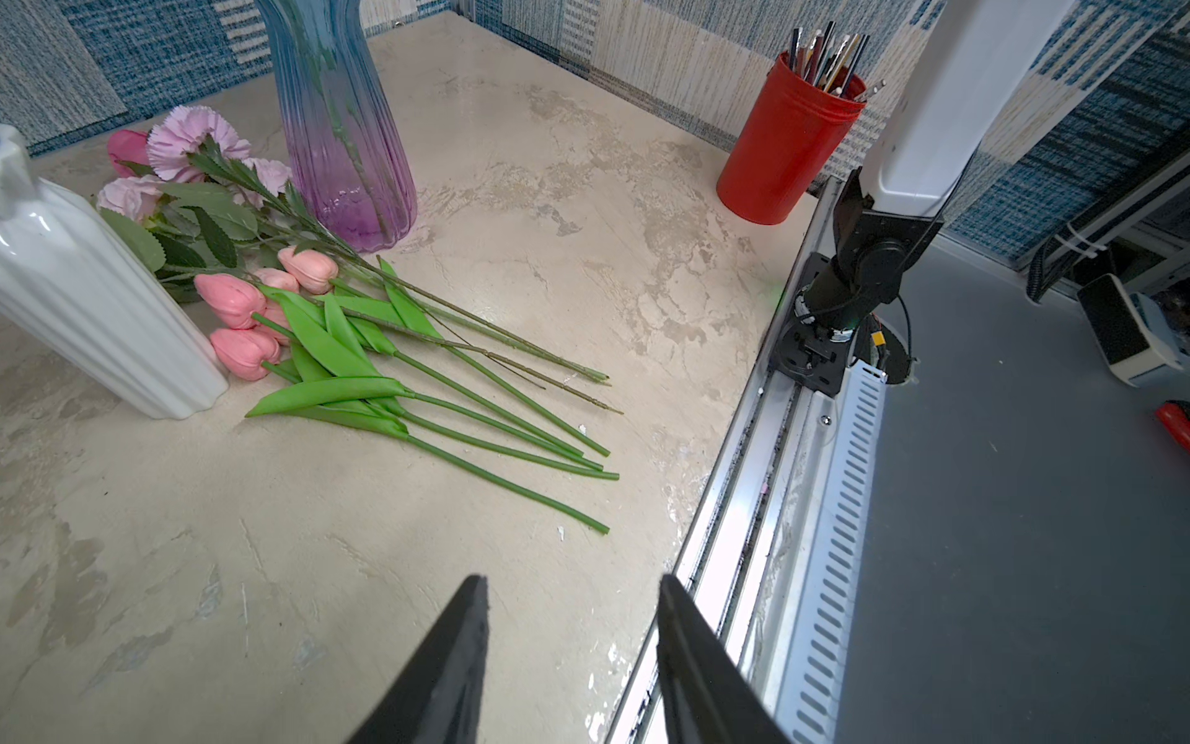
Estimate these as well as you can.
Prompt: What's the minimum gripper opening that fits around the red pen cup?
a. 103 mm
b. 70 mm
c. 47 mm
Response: a

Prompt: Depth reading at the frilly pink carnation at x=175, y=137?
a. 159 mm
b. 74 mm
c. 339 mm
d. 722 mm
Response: c

